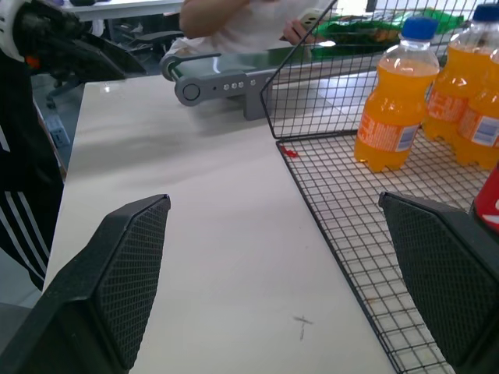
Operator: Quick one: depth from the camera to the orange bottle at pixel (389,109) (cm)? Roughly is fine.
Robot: About 31 cm.
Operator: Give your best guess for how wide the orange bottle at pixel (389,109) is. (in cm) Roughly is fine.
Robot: About 5 cm.
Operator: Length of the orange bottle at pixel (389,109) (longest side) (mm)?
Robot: About 160 mm.
